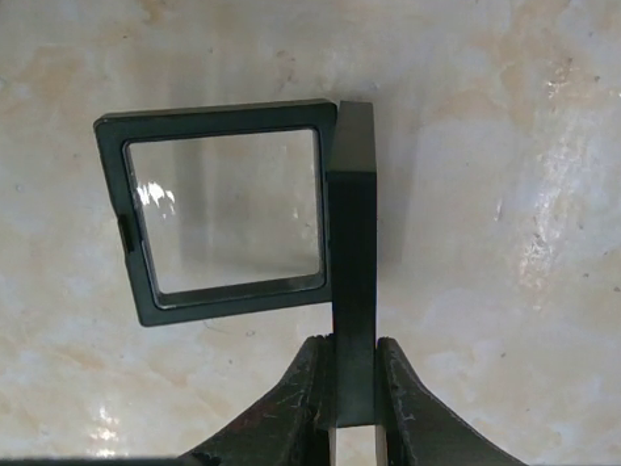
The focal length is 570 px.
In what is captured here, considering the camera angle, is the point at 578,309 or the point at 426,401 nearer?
the point at 426,401

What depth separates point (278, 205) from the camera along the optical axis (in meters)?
0.209

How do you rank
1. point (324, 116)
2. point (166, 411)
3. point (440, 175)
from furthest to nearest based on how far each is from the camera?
1. point (166, 411)
2. point (440, 175)
3. point (324, 116)

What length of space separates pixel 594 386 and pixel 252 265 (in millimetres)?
140

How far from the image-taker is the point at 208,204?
0.694ft

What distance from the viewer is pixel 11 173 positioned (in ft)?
0.743

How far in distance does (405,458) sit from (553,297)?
0.152m

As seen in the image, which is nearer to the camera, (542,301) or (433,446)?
(433,446)

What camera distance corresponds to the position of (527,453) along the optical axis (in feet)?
0.723

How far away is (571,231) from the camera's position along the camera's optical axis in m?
0.192

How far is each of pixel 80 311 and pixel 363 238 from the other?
16.1 cm

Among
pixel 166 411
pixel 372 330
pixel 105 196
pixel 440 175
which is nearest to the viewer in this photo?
pixel 372 330

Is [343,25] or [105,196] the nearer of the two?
[343,25]

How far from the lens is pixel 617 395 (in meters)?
0.206

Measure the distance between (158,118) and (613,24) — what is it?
142 millimetres

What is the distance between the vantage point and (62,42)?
0.208 meters

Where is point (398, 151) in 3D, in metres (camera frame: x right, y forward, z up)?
(0.031, 0.196, 0.028)

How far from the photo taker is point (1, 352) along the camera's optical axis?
0.828ft

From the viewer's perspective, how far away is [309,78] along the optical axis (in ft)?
0.640

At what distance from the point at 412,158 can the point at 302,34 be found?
2.15 inches

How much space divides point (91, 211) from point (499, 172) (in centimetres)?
15.2

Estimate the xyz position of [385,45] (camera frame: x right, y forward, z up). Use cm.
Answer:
(2.5, 18.8, 6.1)

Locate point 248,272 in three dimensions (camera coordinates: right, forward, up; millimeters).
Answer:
(-23, 219, -15)
